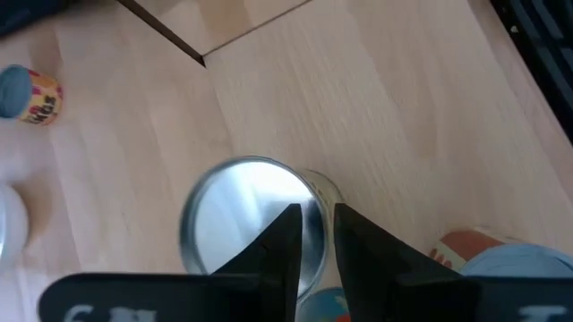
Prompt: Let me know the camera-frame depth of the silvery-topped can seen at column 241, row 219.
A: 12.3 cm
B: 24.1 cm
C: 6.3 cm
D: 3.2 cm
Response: A

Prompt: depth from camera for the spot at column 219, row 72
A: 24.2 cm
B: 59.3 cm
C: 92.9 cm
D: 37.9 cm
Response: A

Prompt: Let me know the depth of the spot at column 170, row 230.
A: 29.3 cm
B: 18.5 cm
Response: A

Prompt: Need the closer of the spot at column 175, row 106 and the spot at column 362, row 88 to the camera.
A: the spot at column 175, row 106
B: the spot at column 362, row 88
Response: B

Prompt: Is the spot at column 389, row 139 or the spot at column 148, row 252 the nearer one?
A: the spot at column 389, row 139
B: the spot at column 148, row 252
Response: A

